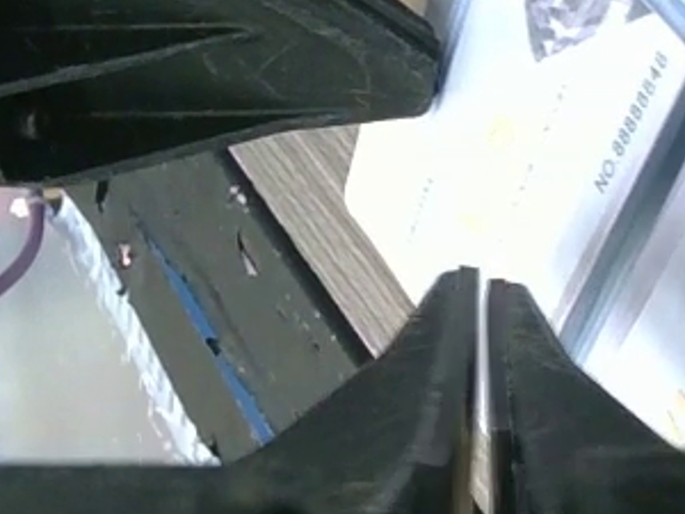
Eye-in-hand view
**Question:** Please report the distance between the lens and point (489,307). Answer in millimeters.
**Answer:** 127 millimeters

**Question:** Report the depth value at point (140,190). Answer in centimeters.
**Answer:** 37.0 centimeters

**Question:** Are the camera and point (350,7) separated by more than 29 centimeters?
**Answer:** No

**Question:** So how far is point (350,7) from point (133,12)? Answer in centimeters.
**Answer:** 3.6 centimeters

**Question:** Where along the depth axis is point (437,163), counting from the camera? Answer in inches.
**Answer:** 7.7 inches

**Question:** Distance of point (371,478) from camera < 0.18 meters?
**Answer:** Yes

